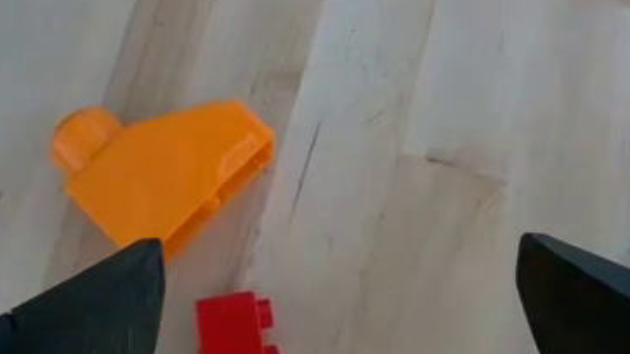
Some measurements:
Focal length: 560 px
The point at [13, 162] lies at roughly 0.216 m from the camera.
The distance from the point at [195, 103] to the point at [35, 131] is 0.064 m.
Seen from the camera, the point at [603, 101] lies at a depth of 0.240 m.
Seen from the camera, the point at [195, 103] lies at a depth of 0.227 m.
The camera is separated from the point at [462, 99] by 0.236 m.
